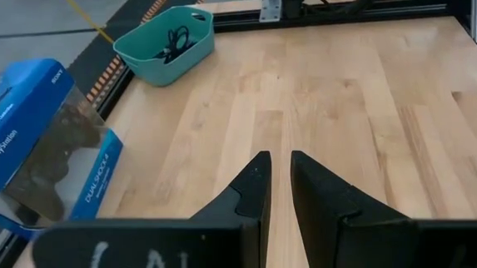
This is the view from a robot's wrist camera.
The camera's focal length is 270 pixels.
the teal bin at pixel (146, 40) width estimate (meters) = 0.217
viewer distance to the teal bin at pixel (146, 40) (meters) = 0.620
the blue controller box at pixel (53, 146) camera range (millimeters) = 328
